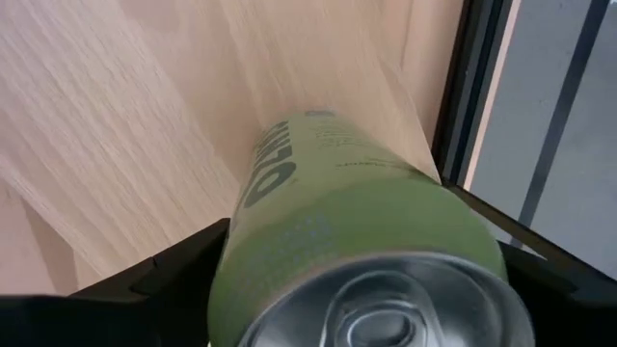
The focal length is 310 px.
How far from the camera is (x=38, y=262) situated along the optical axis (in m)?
0.211

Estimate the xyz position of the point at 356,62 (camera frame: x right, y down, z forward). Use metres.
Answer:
(0.026, -0.059, 0.162)

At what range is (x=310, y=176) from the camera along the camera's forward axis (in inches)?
2.94

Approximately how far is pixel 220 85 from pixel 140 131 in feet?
0.150

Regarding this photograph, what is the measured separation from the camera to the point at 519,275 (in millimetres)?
68

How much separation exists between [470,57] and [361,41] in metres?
0.094

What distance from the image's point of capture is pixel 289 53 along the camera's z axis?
0.155 metres

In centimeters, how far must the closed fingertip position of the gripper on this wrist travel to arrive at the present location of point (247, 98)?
8.6

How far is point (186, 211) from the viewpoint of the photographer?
0.561ft

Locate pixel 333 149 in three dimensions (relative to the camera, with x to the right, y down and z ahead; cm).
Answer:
(0.8, -0.7, 9.0)

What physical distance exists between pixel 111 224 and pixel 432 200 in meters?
0.166

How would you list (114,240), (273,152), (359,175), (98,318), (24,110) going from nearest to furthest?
(98,318) < (359,175) < (273,152) < (24,110) < (114,240)

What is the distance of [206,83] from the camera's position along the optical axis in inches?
6.01

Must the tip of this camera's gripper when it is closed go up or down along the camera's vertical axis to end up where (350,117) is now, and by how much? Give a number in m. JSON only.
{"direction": "up", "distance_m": 0.050}

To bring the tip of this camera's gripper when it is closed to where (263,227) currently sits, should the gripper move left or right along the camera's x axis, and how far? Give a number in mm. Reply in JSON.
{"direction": "left", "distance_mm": 20}

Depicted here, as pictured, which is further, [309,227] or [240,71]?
[240,71]

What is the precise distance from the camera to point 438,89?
0.221 metres

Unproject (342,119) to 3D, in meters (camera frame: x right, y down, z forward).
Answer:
(0.018, -0.028, 0.158)

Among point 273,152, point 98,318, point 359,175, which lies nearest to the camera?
point 98,318

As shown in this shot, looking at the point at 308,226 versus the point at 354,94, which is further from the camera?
the point at 354,94

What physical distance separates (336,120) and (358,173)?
0.253 ft

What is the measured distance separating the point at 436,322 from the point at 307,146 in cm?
5.9

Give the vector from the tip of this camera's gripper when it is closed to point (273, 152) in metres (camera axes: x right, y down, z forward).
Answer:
(-0.022, -0.026, 0.001)

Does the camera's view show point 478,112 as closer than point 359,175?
No

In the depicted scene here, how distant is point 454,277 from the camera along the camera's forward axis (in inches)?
2.30

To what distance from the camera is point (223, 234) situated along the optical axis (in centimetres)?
9.2

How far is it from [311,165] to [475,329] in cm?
5.1
